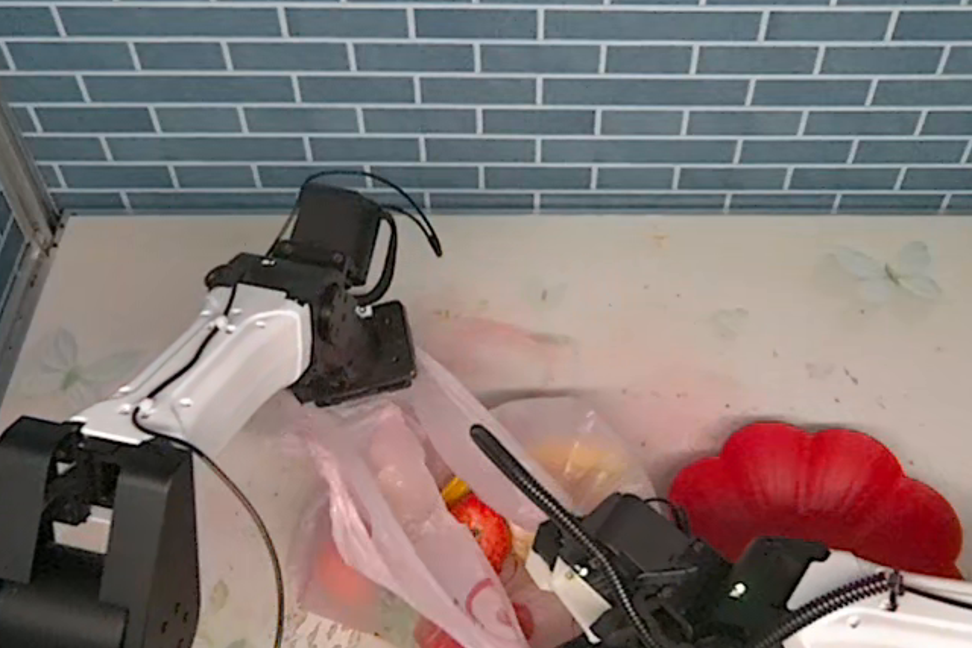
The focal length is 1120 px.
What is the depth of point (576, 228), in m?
1.233
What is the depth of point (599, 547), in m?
0.666
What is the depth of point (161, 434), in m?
0.551
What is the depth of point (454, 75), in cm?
112.8
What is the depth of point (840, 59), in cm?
111.3
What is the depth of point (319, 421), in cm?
90.7
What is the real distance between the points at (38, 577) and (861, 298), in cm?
86.8
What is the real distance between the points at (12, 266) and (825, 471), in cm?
89.3
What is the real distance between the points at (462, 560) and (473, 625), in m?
0.055
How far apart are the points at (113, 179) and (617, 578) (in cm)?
82.6
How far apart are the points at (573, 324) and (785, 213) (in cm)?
31.0
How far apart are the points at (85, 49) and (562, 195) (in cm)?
51.6
